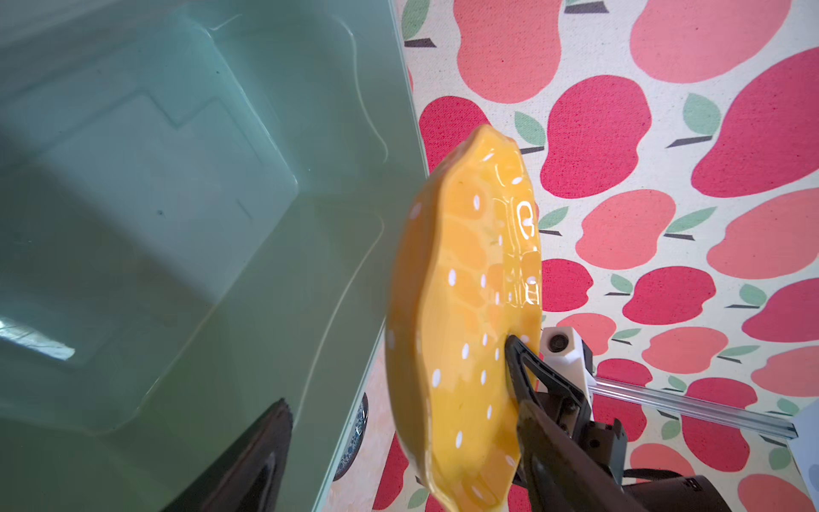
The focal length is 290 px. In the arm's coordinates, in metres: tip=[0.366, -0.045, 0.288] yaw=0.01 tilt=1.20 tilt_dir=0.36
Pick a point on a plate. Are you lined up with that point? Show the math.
Plate: pixel (465, 332)
Spot straight below the gripper: (34, 309)
Error right in the picture ≈ 0.076 m
Error up in the picture ≈ -0.001 m
Picture right, in the arm's axes = (cos(yaw), sin(yaw)) = (cos(0.01), sin(0.01)) = (1.000, 0.010)
Picture up, in the arm's axes = (-sin(yaw), cos(yaw)) = (-0.010, 1.000)
Move = error right · picture right + error up · picture up = 0.076 · (1.000, 0.010) + (-0.001) · (-0.010, 1.000) = (0.076, 0.000) m
Target = tip + move = (0.366, -0.045) + (0.076, 0.000) = (0.442, -0.045) m
Length of the move = √(0.076² + 0.000²) = 0.076 m
Lined up (within 0.02 m)? 0.076 ≥ 0.02, so no
